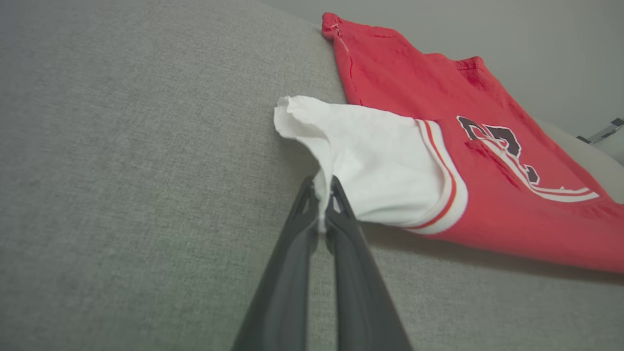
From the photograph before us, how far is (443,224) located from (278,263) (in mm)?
114

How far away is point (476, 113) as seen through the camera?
278 mm

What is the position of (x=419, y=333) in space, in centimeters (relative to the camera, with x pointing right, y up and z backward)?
(5.9, -9.1, -12.7)

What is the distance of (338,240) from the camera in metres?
0.075

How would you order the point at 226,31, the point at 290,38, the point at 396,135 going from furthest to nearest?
the point at 290,38 → the point at 226,31 → the point at 396,135

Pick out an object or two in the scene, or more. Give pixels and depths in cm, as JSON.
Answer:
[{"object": "garment", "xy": [487, 146], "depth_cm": 22.9}]

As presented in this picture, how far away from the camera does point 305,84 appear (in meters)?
0.209

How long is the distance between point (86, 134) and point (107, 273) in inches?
3.13

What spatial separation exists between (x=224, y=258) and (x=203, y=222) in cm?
2.2

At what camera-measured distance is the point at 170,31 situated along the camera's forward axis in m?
0.200

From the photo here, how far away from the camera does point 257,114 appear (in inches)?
6.77

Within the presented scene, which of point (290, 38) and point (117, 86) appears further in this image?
point (290, 38)

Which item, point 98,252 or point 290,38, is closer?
point 98,252

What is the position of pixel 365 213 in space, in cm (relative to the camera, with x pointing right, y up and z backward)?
(2.9, -2.5, -12.8)

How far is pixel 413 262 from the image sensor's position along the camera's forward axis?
0.147 m

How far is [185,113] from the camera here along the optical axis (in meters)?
0.154

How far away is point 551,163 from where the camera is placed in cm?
27.4

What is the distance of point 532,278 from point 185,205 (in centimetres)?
24.6
